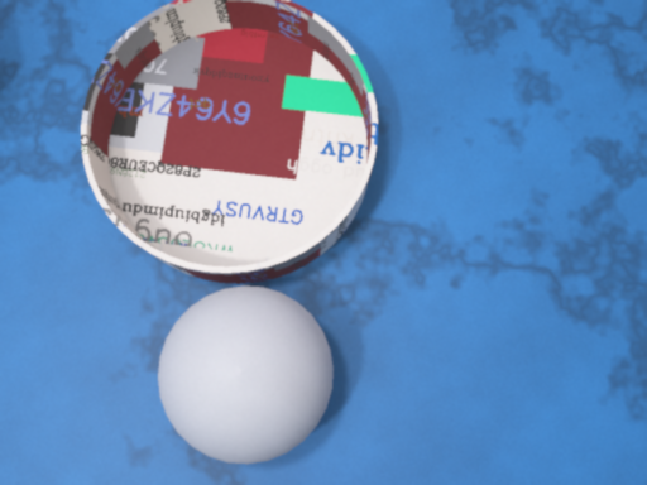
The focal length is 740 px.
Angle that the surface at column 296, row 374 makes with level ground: 37 deg
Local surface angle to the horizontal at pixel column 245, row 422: 33 deg
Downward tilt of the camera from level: 79 deg
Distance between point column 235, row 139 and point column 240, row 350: 11 centimetres
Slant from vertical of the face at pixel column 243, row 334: 67 deg
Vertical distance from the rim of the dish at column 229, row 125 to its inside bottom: 3 centimetres
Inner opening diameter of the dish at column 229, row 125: 12 centimetres
